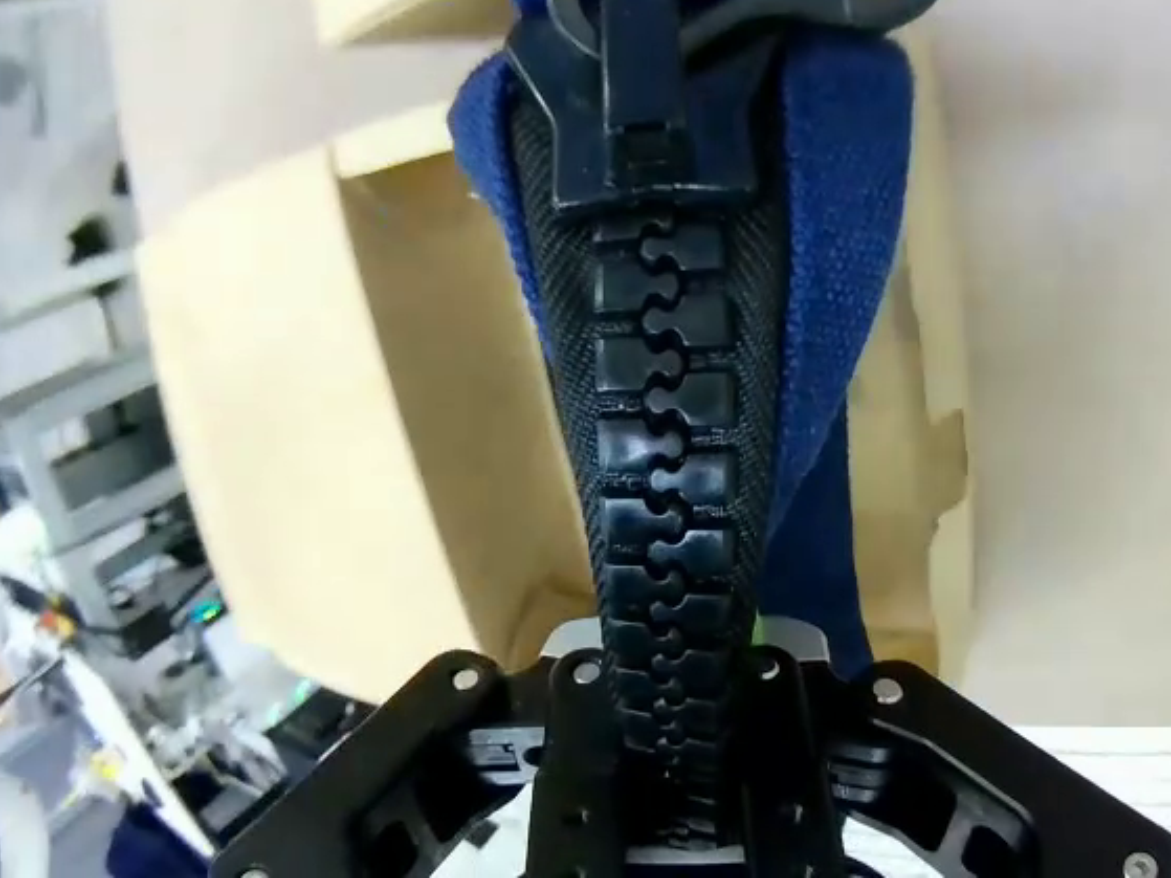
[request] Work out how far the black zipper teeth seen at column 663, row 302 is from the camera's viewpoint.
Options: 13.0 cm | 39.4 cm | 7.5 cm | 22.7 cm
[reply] 7.5 cm
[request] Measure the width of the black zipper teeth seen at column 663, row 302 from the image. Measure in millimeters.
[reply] 13 mm
